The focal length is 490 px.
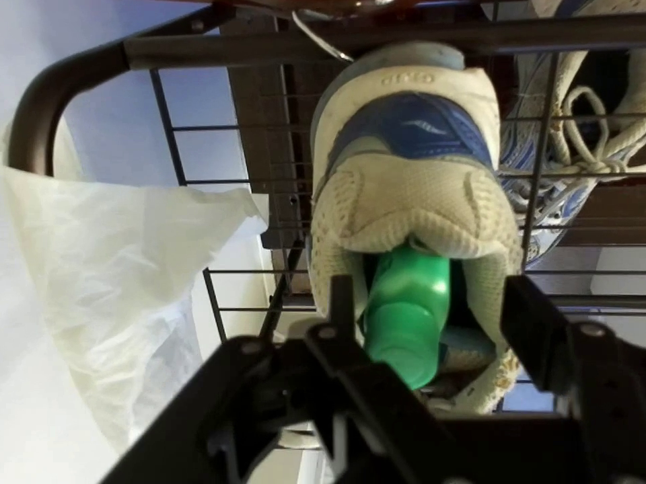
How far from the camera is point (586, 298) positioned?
0.489 metres

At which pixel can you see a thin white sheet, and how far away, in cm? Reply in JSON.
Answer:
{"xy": [129, 269], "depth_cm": 20.9}

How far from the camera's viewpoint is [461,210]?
0.148 meters

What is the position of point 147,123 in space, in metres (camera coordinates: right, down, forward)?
(-0.294, -0.199, 0.840)

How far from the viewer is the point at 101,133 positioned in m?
0.722

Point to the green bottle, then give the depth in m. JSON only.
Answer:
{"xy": [408, 303], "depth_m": 0.155}

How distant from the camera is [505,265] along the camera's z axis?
17.7cm

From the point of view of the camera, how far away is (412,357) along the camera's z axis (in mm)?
150

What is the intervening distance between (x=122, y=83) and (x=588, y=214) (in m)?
0.700

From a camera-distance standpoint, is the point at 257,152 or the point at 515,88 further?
the point at 257,152

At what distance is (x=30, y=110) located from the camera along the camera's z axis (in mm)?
182

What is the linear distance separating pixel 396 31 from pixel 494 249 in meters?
0.111

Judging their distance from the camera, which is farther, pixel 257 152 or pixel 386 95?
pixel 257 152

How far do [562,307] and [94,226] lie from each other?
45.9 cm

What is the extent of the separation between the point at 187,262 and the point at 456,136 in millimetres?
136

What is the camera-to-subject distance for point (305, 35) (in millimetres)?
221

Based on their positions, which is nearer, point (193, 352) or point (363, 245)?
point (363, 245)

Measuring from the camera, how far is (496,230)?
0.158 m

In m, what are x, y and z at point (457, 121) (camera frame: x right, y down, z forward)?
(0.048, -0.043, 0.176)
